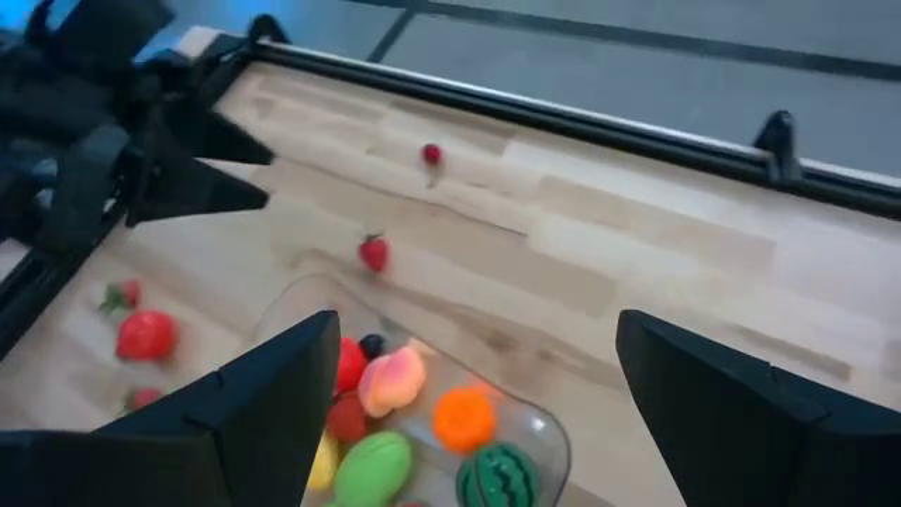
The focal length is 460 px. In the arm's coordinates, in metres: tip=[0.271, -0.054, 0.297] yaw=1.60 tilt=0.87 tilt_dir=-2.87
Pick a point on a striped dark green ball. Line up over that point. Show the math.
Striped dark green ball: at (496, 476)
Spot straight below the gripper: (562, 442)
Gap right in the picture ≈ -0.045 m
Gap up in the picture ≈ -0.027 m
Picture right, in the arm's axes = (cos(yaw), sin(yaw)) = (cos(1.60), sin(1.60)) = (-0.029, 1.000)
Picture up, in the arm's axes = (-sin(yaw), cos(yaw)) = (-1.000, -0.029)
Move = gap right * picture right + gap up * picture up = -0.045 * (-0.029, 1.000) + (-0.027) * (-1.000, -0.029) = (0.028, -0.044) m
Target = tip + move = (0.271, -0.054) + (0.028, -0.044) = (0.299, -0.098) m
Length of the move = sqrt(0.028^2 + (-0.044)^2) = 0.052 m
Lined up already (within 0.02 m)? 0.052 >= 0.02, so no
